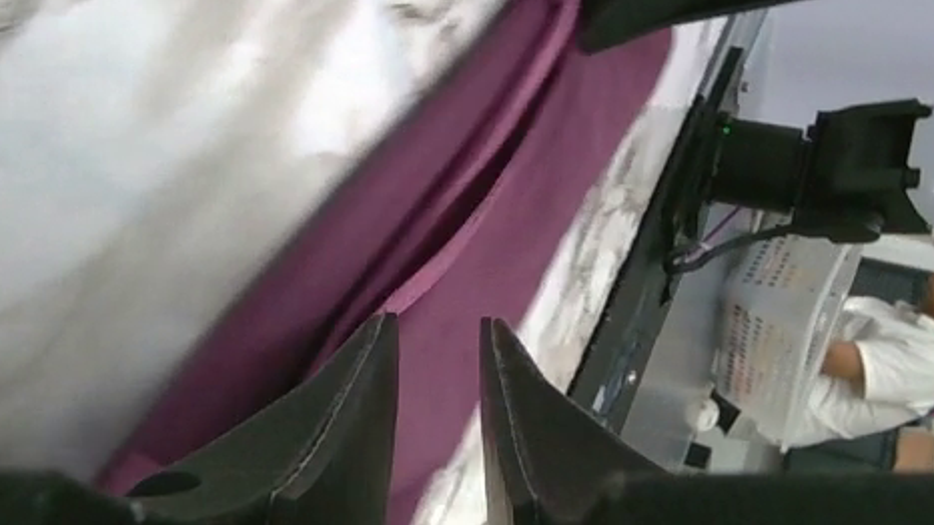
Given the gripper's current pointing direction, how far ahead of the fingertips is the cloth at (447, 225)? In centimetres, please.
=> Roughly 4.9 cm ahead of the tips.
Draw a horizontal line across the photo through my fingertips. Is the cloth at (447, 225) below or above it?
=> The cloth at (447, 225) appears above the fingertips in the photo.
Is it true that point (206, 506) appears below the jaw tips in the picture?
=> Yes.
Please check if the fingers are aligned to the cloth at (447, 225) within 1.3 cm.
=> no
